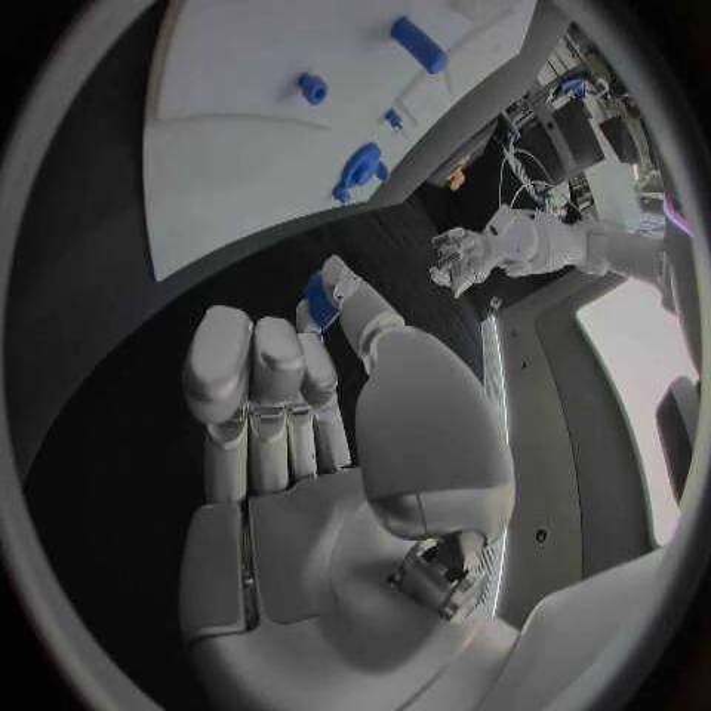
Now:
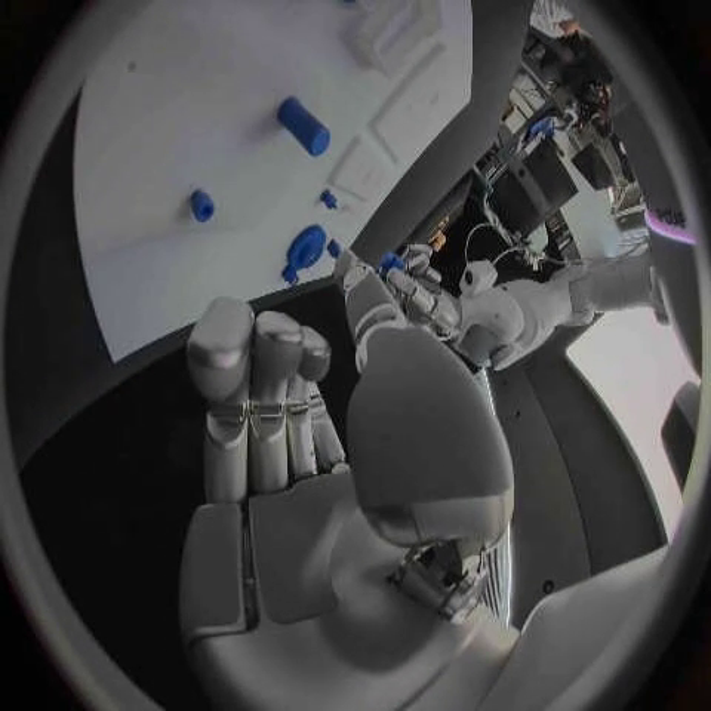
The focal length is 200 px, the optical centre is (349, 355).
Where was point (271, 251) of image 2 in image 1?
[332, 162]
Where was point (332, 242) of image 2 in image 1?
[380, 164]
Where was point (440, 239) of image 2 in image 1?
[459, 177]
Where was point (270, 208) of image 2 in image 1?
[345, 115]
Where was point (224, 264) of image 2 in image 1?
[290, 167]
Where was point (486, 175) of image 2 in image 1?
[514, 119]
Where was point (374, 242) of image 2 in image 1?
[412, 169]
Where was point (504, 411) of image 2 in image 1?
[511, 362]
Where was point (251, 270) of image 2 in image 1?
[310, 179]
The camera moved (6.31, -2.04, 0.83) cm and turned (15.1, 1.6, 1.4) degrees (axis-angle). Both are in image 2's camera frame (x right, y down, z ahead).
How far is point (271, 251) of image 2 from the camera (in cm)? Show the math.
In image 1: (332, 162)
Lens distortion: too large to triangulate
Estimated depth ~ 21.3 cm
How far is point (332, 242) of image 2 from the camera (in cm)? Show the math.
In image 1: (380, 164)
Lens distortion: too large to triangulate
Estimated depth ~ 30.1 cm
